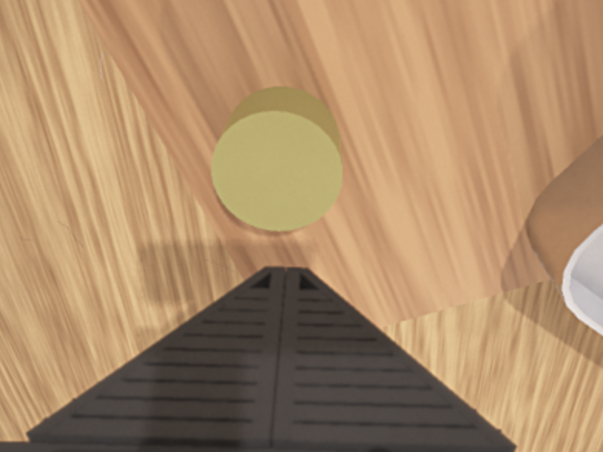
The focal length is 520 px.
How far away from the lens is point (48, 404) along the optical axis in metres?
0.287

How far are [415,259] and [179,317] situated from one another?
115mm

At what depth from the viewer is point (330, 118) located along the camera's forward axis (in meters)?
0.189

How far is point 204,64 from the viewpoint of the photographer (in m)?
0.187

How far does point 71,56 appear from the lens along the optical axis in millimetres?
188

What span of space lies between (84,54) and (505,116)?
6.14 inches

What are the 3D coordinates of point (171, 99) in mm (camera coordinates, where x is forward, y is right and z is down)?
(195, -49, -47)

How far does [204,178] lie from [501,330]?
0.157 meters

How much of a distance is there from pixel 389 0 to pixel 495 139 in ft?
0.217

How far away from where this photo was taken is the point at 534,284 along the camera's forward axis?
0.763ft

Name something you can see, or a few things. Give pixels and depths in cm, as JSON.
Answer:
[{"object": "cylinder", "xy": [278, 159], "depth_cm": 17.5}]

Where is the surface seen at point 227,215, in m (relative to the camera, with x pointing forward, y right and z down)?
(0.220, -0.031, -0.005)

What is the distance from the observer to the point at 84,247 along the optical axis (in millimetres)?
232

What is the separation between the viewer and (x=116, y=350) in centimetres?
26.4

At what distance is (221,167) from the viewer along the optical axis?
0.177 metres
